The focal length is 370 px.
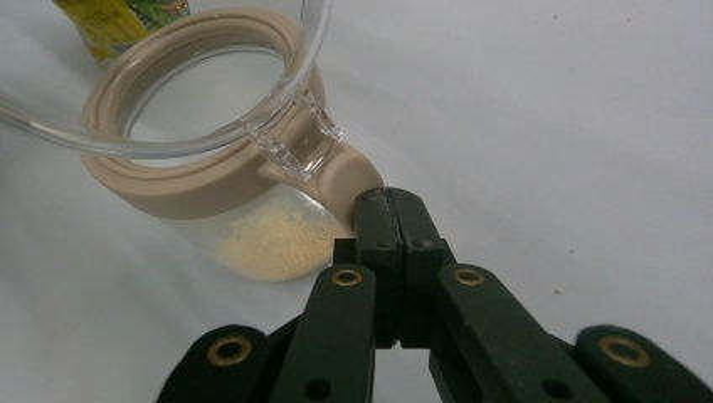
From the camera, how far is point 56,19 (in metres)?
0.34

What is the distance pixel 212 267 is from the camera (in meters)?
0.19

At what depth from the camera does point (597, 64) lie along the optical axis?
0.20m

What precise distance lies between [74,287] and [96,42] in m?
0.17

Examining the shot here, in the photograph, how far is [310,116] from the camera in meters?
0.08

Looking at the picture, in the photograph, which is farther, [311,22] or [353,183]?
[311,22]

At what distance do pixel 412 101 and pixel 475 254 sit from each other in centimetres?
9.9

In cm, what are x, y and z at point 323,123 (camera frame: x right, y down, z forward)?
(-0.7, -1.7, 7.9)

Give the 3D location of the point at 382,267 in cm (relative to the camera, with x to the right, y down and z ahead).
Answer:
(0.5, 1.4, 7.5)

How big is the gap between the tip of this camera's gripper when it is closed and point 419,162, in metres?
0.09

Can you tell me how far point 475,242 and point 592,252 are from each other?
0.05 meters

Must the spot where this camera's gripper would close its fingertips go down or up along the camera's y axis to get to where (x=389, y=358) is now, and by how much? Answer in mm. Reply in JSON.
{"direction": "down", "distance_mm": 59}

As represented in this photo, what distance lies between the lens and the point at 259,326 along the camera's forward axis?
16.9 cm

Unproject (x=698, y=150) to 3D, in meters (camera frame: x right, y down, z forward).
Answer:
(0.160, -0.024, 0.169)

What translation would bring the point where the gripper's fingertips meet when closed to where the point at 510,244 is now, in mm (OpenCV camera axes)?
(61, 13, 52)

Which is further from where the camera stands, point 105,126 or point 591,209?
point 591,209

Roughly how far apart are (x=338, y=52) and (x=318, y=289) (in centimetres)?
21.6

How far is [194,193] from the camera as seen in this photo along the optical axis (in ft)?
0.32

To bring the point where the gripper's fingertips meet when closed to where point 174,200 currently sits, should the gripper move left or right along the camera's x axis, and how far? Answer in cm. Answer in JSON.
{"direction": "left", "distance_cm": 5.9}

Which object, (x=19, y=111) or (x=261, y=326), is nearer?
(x=261, y=326)

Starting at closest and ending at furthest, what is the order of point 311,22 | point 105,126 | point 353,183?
point 353,183
point 105,126
point 311,22

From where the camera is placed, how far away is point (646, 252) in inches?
5.98

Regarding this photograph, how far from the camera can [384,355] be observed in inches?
6.00

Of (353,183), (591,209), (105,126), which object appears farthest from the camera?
(591,209)

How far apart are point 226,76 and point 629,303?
0.871 feet

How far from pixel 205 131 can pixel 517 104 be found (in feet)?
0.62

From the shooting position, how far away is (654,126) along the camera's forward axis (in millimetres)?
179
